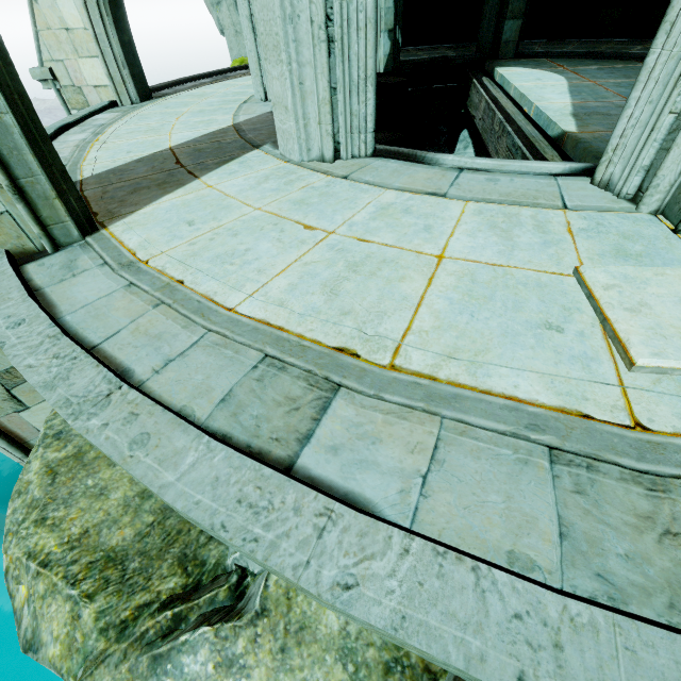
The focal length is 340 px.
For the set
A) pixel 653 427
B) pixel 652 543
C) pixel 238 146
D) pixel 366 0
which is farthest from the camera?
pixel 238 146

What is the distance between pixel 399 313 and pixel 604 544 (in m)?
1.27

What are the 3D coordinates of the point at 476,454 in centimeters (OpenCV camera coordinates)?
(53, 44, 132)

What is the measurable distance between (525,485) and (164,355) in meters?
1.75

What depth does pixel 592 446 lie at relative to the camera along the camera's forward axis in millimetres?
1319

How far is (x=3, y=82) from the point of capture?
2146mm

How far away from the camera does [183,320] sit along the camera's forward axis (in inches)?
78.4

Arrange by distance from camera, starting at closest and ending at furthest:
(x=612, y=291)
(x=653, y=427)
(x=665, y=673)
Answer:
(x=665, y=673) < (x=653, y=427) < (x=612, y=291)

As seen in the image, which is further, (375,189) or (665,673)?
(375,189)

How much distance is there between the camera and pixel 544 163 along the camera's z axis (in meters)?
3.22

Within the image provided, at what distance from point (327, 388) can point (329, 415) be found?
0.14 meters

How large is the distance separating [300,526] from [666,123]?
3.47m

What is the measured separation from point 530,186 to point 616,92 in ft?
15.6

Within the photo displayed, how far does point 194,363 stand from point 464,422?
1329mm

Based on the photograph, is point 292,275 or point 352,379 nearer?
point 352,379

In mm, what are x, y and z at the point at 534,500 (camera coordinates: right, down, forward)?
(680, 561, 1192)

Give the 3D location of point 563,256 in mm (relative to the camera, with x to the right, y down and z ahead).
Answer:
(1463, -548, 2234)

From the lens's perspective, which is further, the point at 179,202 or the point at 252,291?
the point at 179,202

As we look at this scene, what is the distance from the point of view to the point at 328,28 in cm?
304

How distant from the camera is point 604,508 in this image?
1163 mm

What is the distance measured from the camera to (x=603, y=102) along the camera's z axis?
5.20 metres

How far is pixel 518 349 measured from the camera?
5.55 feet

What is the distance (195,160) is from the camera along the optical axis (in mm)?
4109
